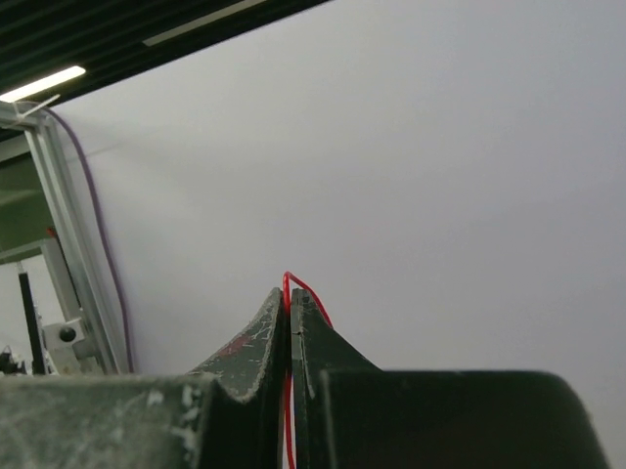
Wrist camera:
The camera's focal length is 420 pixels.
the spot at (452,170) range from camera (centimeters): 57.6
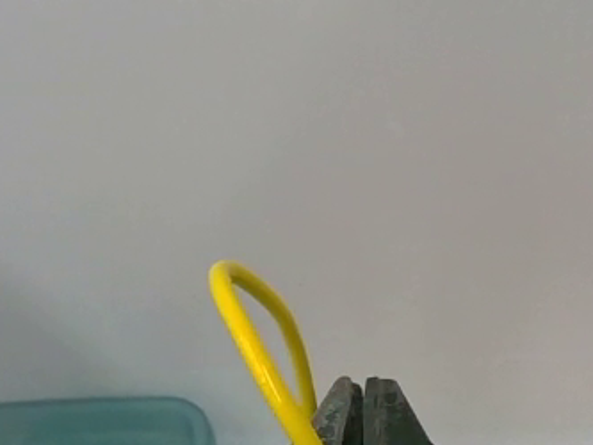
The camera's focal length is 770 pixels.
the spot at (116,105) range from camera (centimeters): 60.5
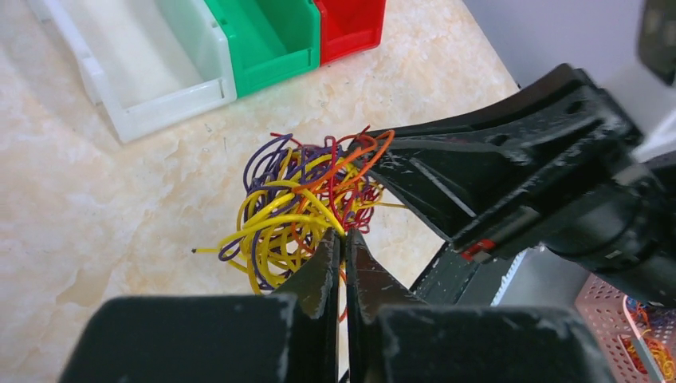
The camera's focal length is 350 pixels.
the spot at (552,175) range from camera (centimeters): 16.0
